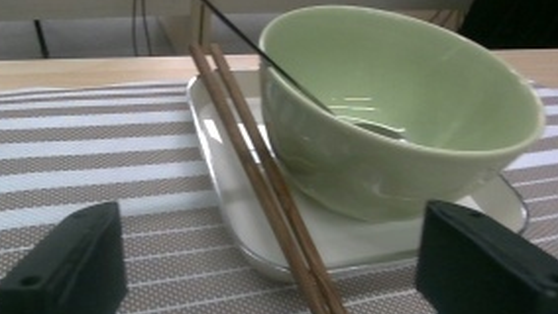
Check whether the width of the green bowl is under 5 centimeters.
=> nope
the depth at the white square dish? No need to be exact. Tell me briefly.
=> 19 centimeters from the camera.
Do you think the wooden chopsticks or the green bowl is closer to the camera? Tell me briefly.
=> The wooden chopsticks are nearer the lens.
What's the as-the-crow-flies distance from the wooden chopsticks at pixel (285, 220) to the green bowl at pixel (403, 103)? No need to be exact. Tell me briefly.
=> My estimate is 11 centimeters.
